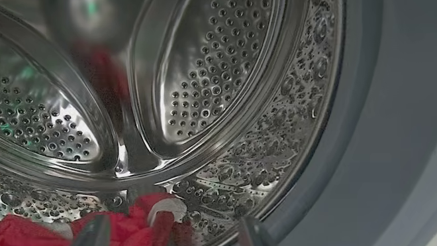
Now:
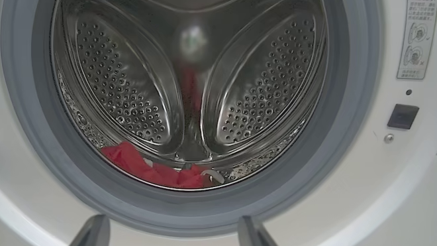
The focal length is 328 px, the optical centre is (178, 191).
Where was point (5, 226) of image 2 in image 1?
out of view
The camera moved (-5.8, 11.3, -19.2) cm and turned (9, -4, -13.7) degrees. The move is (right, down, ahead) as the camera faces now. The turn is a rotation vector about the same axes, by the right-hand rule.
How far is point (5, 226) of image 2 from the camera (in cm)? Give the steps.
Same point in image 1: out of view, so can't triangulate
Depth ≈ 36.9 cm
